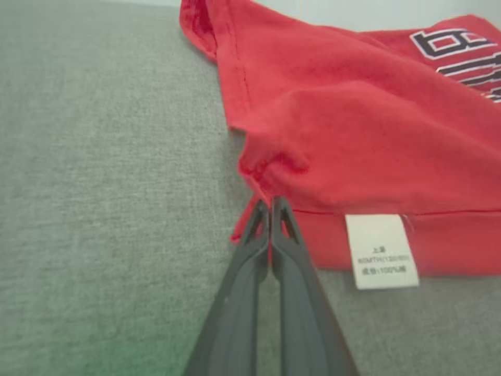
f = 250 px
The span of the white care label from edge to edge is 0.026 m.
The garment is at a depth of 0.140 m.
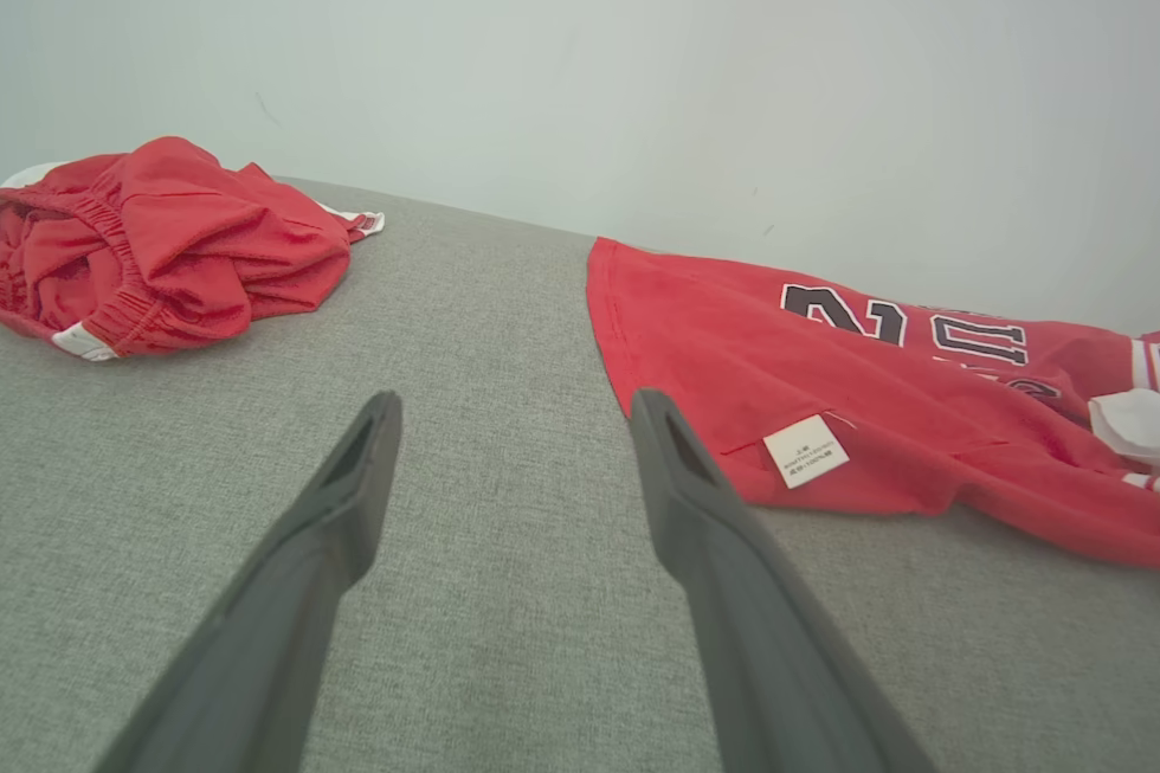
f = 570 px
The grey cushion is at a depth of 0.198 m.
